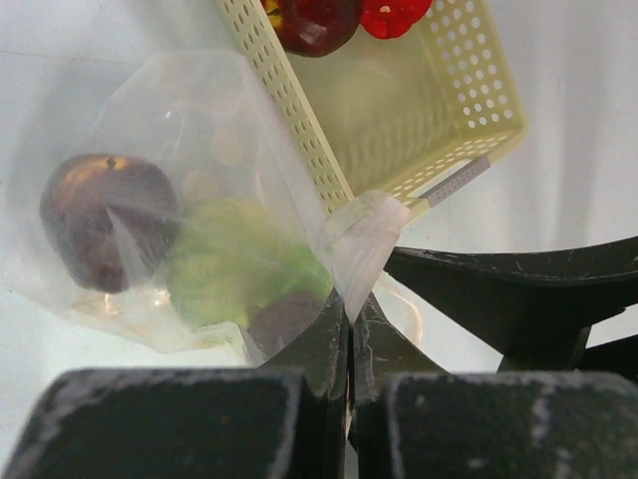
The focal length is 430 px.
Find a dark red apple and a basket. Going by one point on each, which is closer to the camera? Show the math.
Dark red apple: pixel (110, 207), depth ≈ 28.6 cm
Basket: pixel (400, 107), depth ≈ 43.4 cm
Depths: 28.6 < 43.4
Answer: dark red apple
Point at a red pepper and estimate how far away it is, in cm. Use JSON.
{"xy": [394, 25], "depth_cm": 38.8}
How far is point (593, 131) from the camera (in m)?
0.610
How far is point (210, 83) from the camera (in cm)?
32.7
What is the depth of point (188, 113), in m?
0.320
